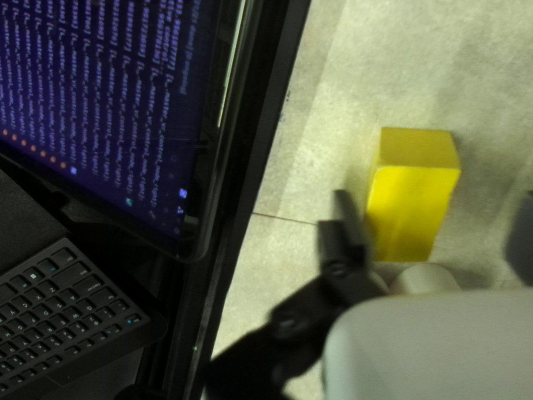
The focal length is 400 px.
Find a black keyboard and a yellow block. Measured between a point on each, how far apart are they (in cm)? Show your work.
Black keyboard: at (9, 345), depth ≈ 44.0 cm
Yellow block: at (416, 167), depth ≈ 13.0 cm
Gap in the image plane ≈ 38.3 cm
Depth gap = 44.0 - 13.0 = 31.0 cm
Straight-line distance = sqrt(gap in the image plane^2 + depth gap^2) = sqrt(38.3^2 + 31.0^2) = 49.3 cm
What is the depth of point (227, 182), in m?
0.17
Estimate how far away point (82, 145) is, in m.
0.17
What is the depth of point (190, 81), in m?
0.13
